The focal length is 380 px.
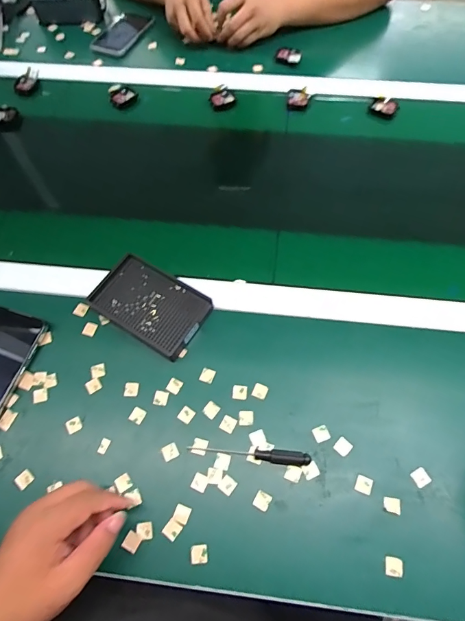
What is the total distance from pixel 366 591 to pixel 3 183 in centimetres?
134.5

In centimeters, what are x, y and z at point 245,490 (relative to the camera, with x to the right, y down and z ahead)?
(1.4, 19.0, 40.4)

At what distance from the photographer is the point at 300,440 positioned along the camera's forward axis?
426 millimetres

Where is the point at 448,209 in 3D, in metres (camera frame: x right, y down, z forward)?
(0.700, -0.326, 1.243)

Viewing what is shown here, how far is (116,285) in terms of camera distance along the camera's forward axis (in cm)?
49.6

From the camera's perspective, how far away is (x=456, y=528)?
38.9 centimetres

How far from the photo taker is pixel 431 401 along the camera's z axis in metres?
0.434

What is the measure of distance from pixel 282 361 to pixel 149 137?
2.744 feet

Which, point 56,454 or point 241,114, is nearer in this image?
point 56,454

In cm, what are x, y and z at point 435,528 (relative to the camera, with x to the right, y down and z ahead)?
(20.6, 22.1, 38.8)

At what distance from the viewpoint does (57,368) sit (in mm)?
469

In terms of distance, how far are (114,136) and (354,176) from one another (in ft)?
2.387

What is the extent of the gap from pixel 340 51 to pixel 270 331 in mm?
685

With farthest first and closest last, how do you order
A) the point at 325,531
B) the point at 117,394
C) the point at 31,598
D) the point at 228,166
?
the point at 228,166, the point at 117,394, the point at 325,531, the point at 31,598

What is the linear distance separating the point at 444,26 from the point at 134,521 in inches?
40.99

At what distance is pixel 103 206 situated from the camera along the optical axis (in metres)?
1.097

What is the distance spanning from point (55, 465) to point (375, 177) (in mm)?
1182

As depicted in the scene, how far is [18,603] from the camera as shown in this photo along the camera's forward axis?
297 mm

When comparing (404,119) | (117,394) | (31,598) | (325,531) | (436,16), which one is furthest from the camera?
(436,16)

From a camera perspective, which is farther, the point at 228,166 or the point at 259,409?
the point at 228,166

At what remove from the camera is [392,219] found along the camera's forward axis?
1286 mm

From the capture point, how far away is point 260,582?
37.6 centimetres

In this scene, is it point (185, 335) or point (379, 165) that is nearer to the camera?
point (185, 335)
